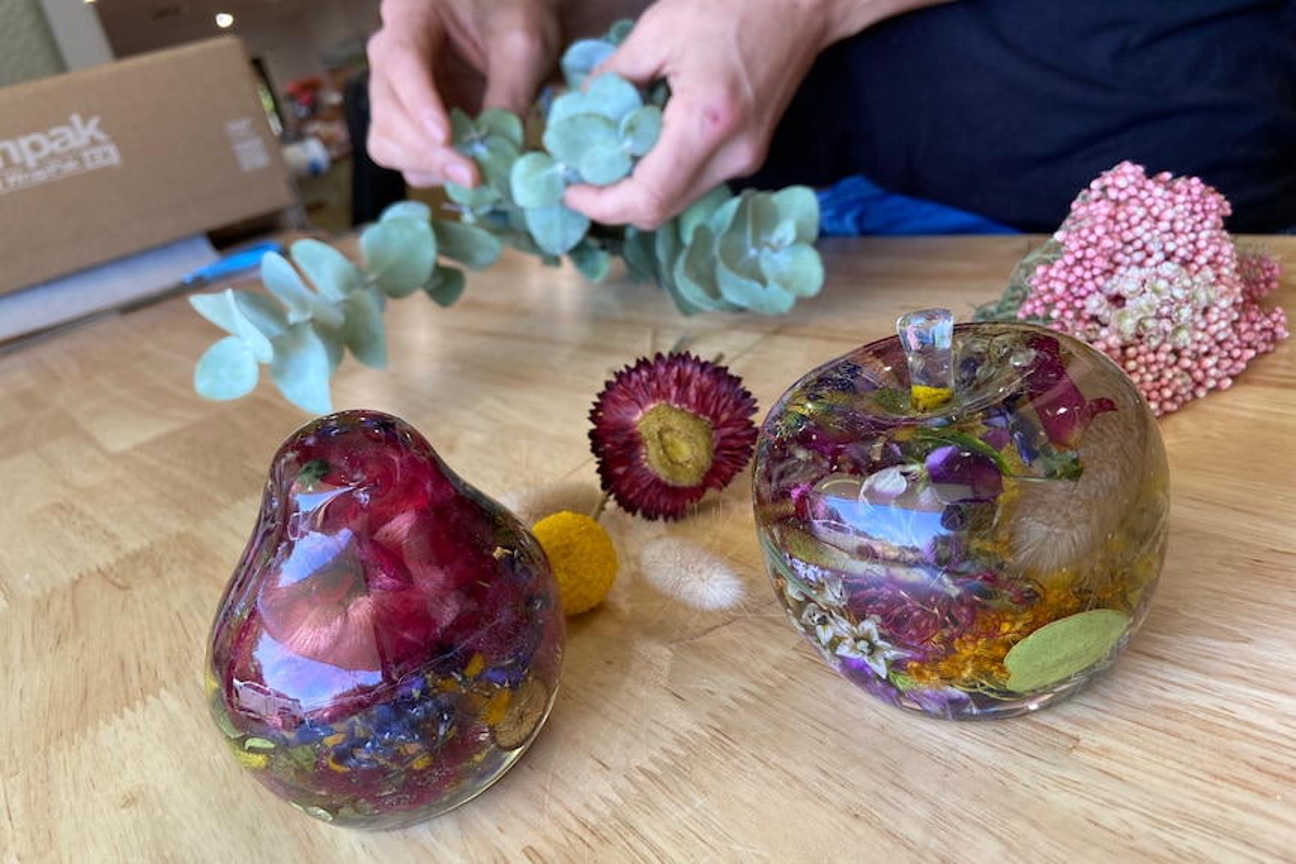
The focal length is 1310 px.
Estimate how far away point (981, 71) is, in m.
0.607
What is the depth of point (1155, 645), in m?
0.330
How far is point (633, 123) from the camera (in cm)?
54.3
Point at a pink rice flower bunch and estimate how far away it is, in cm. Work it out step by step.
Position in the image: (1153, 286)
Endpoints: (1057, 232), (1271, 349)
Span in the image = √((1271 - 1057)² + (349 - 232)²) = 244 px
True span ≈ 7.7 cm
Depth = focal length × true span / span in the image = 1310 × 7.7 / 244 = 41.3 cm
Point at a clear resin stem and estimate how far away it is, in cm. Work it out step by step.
Position in the image: (928, 356)
Endpoints: (925, 310), (932, 409)
Span in the image = √((932 - 925)² + (409 - 310)²) = 99 px
True span ≈ 2.4 cm
Depth = focal length × true span / span in the image = 1310 × 2.4 / 99 = 31.8 cm
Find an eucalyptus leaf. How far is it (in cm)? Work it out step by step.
Position in the image: (1063, 648)
Endpoints: (1008, 678), (1128, 616)
Span in the image = √((1128 - 1008)² + (678 - 616)²) = 135 px
True span ≈ 3.1 cm
Depth = focal length × true span / span in the image = 1310 × 3.1 / 135 = 30.1 cm
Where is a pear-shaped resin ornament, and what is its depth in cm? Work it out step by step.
Position in the image: (382, 631)
Endpoints: (370, 412), (391, 827)
Span in the image = √((391 - 370)² + (827 - 412)²) = 416 px
True span ≈ 9.8 cm
Depth = focal length × true span / span in the image = 1310 × 9.8 / 416 = 30.9 cm
